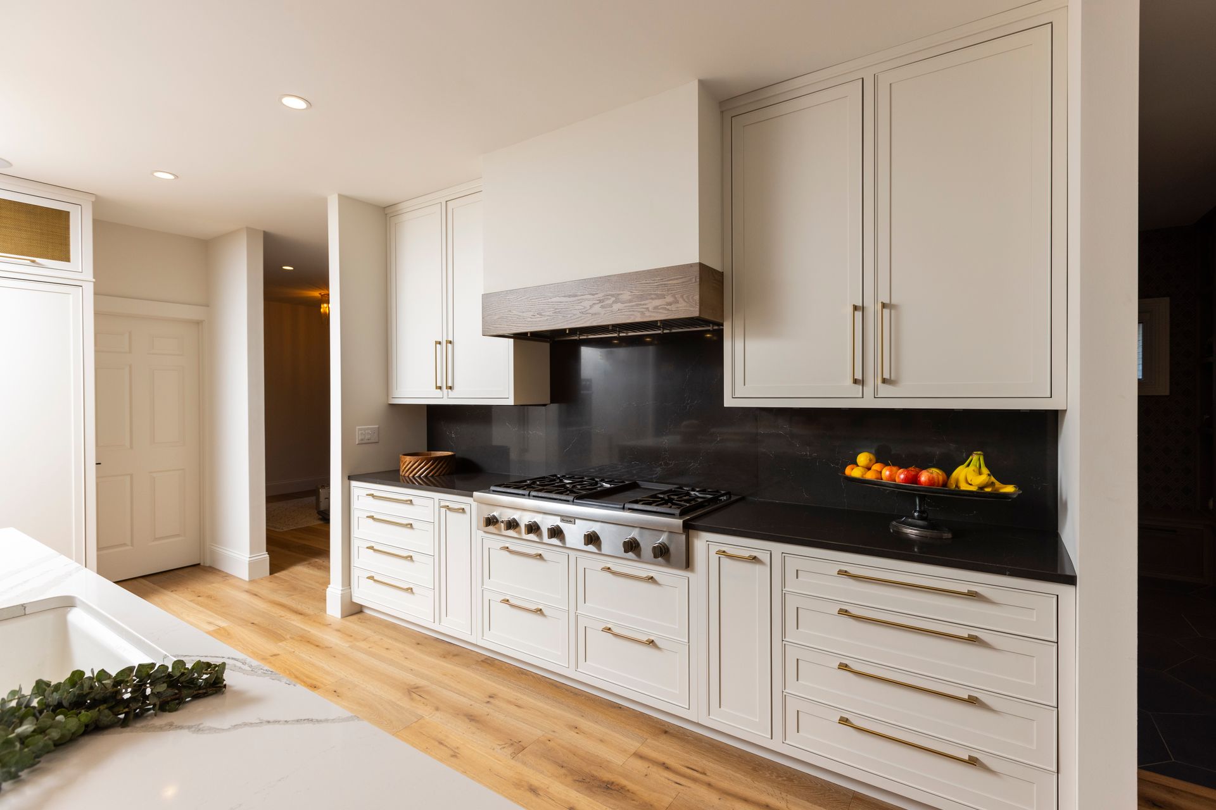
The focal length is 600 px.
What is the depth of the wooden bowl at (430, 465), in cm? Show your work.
Edge pixels: (399, 464), (455, 464)
Actual size ≈ 34.0 cm
Size in pixels = 455 - 399 = 56 px
Depth = focal length · actual size / size in pixels = 600 · 34.0 / 56 = 364.3 cm
